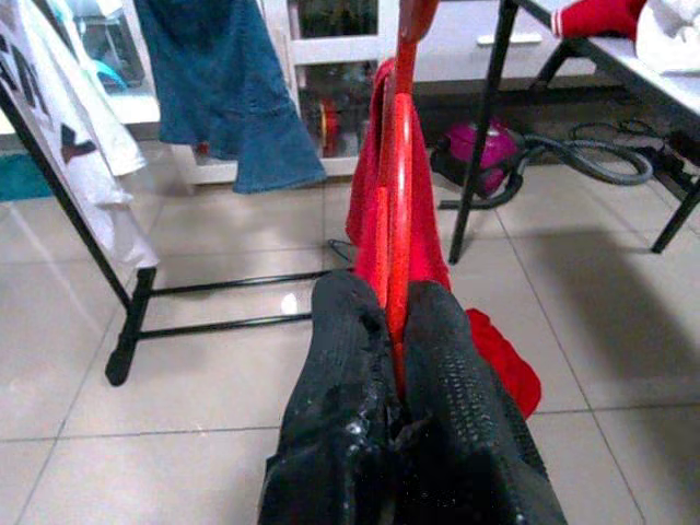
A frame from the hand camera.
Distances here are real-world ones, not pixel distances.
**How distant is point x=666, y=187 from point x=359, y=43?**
Approx. 98.4 centimeters

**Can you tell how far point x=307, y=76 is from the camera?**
Approx. 119.2 centimeters

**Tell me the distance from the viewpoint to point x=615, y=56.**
Approx. 38.9 centimeters

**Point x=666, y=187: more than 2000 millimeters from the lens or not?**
No

